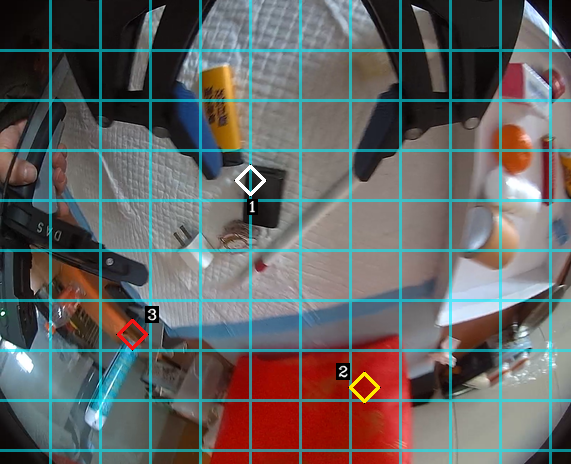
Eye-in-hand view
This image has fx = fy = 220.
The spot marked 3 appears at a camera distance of 44.2 cm.
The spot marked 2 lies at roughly 20.3 cm from the camera.
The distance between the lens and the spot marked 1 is 15.3 cm.
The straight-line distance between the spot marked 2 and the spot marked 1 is 25.8 cm.
